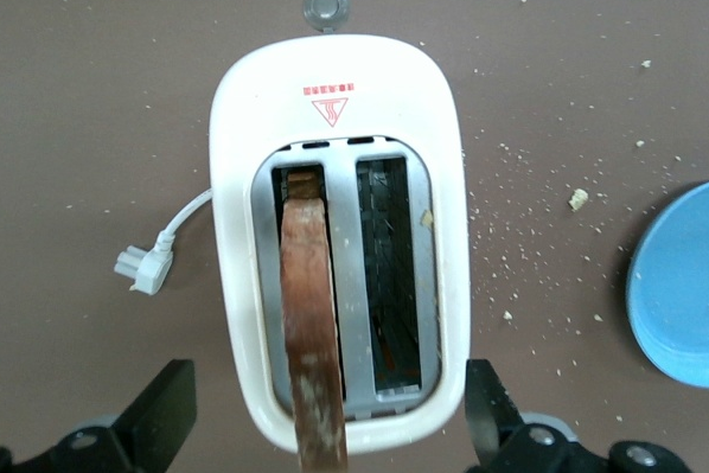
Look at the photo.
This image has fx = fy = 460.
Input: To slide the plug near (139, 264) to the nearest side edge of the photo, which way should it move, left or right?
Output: left
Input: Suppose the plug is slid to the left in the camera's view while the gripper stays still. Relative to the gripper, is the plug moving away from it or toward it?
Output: away from it
